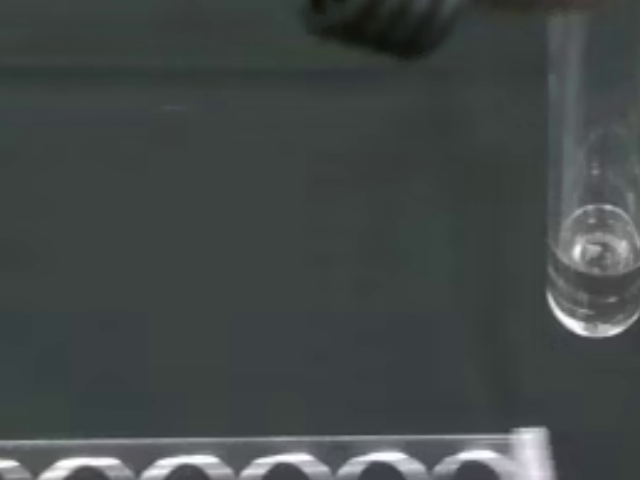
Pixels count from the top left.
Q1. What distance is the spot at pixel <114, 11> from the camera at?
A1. 59.5 centimeters

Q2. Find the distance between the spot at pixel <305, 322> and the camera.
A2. 49.7 centimeters

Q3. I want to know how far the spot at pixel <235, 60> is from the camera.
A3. 58.0 centimeters

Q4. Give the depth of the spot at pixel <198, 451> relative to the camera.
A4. 43.2 centimeters

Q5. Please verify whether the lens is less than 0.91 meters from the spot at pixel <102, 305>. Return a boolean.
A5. true

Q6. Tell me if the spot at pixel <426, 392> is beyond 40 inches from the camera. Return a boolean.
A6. false

